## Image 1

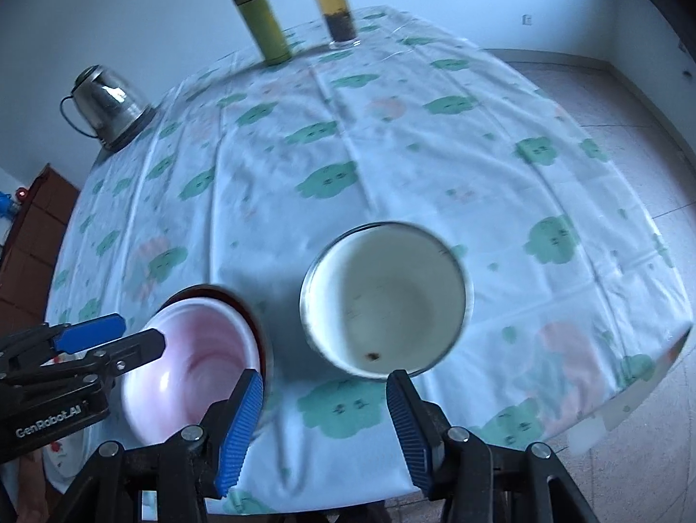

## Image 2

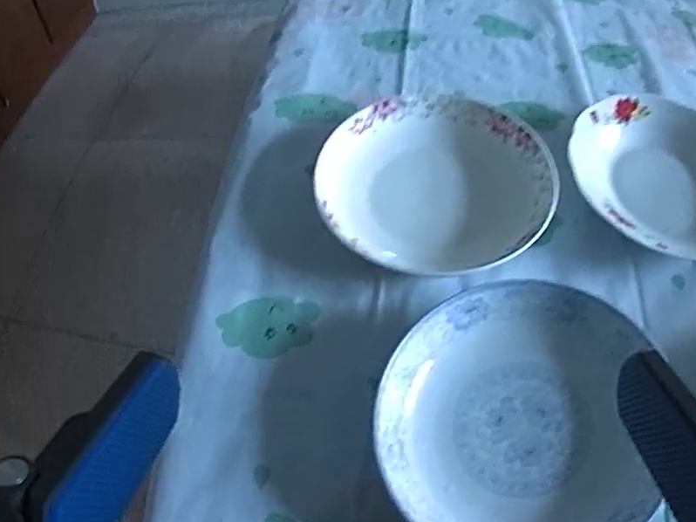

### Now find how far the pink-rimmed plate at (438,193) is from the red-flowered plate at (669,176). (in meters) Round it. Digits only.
0.20

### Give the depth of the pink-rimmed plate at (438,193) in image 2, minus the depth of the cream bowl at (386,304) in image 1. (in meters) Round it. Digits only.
0.18

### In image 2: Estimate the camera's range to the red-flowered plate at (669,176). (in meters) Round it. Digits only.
0.41

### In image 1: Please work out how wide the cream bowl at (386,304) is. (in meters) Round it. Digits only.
0.11

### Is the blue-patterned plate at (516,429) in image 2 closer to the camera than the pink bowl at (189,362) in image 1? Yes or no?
no

